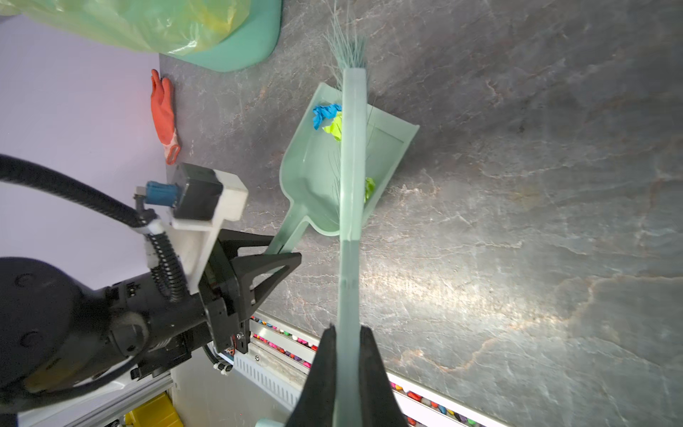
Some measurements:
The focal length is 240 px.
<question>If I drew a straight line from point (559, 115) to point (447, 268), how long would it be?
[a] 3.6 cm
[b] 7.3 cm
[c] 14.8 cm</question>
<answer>c</answer>
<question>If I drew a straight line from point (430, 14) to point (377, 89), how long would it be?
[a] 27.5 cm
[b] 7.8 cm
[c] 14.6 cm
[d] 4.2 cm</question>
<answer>b</answer>
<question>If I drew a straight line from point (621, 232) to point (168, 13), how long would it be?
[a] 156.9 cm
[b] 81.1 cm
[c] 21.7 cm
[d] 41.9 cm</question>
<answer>d</answer>
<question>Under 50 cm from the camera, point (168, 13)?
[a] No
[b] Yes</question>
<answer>b</answer>
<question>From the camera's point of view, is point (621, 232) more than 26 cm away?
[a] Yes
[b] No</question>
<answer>b</answer>
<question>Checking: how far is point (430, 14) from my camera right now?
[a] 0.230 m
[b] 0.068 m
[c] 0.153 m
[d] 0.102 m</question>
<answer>a</answer>
